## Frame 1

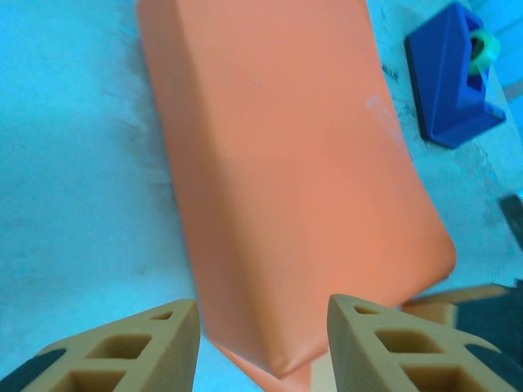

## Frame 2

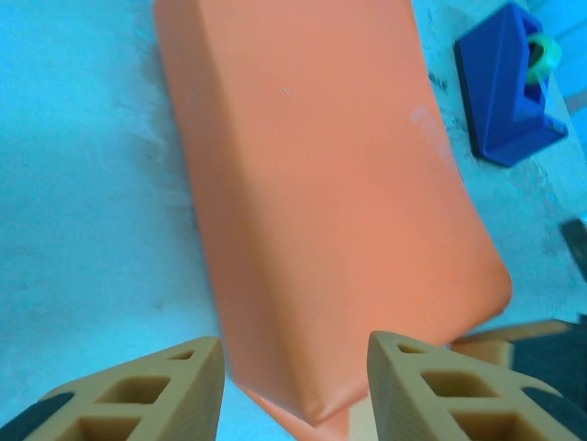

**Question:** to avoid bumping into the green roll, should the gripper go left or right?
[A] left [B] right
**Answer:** [A]

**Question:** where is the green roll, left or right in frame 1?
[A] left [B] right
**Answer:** [B]

